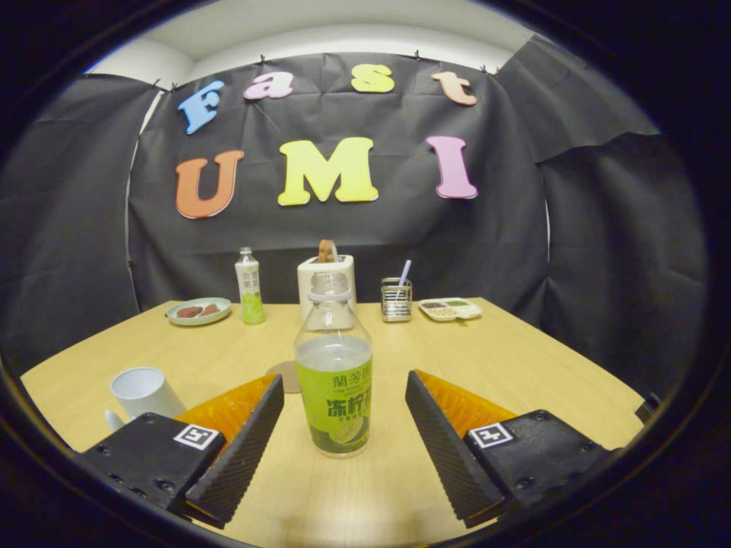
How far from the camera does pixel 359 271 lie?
2.657 ft

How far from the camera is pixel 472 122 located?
73.4 centimetres

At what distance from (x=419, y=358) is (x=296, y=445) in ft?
0.89

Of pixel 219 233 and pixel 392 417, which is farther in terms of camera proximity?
pixel 219 233

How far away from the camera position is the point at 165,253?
73.4 cm

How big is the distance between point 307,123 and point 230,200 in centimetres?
45.2

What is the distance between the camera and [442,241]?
0.81 metres

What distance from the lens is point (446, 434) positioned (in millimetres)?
74

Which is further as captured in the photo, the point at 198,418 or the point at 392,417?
the point at 392,417

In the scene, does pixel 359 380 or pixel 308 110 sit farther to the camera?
pixel 308 110

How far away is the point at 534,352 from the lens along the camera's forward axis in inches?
14.31

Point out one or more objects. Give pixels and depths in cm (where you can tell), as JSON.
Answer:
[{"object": "table", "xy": [522, 365], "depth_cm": 33.1}, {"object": "coaster", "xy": [285, 376]}, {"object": "cup", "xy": [144, 393]}, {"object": "bottle", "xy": [333, 384], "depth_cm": 15.2}]

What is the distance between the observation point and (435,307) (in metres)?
0.63

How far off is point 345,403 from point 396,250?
2.268 feet

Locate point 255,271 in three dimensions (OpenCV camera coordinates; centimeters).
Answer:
(-27.1, -0.9, 56.6)

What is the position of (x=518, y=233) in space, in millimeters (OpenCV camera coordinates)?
(591, -180, 794)

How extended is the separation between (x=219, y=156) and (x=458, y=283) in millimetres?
1071

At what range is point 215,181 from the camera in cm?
74.5
